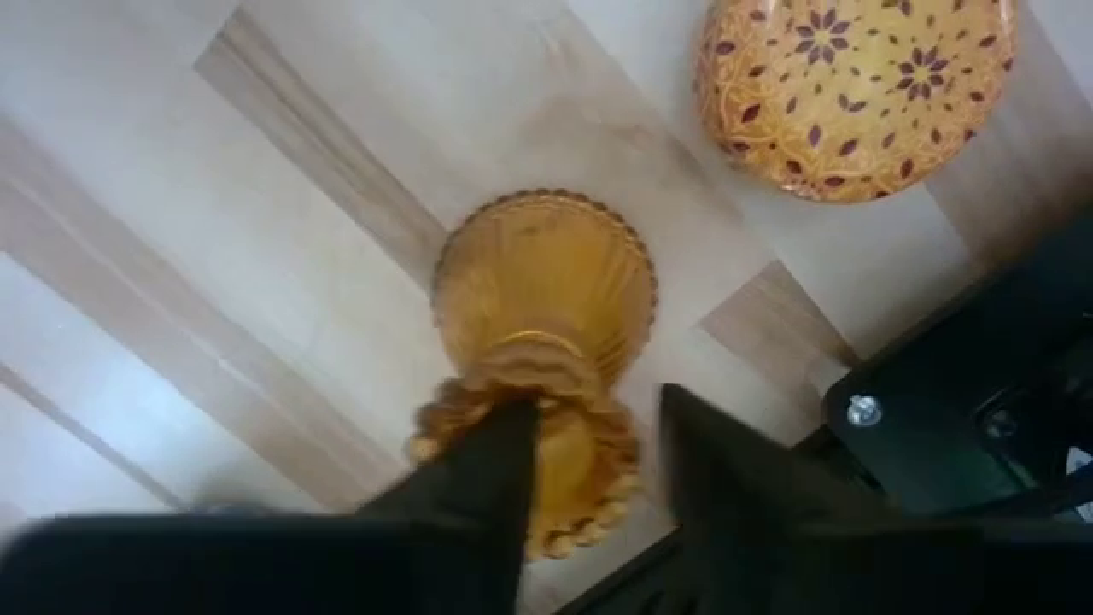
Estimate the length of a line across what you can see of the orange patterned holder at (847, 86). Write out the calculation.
Actual span ~ 6.2 cm
Edges: (699, 101), (994, 101)
Span in pixels = 994 - 699 = 295 px
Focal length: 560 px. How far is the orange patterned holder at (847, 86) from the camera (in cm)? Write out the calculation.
Depth = focal length * actual span / span in pixels = 560 * 6.2 / 295 = 11.8 cm
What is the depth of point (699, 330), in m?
0.181
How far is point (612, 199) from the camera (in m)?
0.167
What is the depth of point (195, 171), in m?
0.168
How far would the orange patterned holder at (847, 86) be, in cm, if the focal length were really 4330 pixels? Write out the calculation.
Depth = focal length * actual span / span in pixels = 4330 * 6.2 / 295 = 91.0 cm
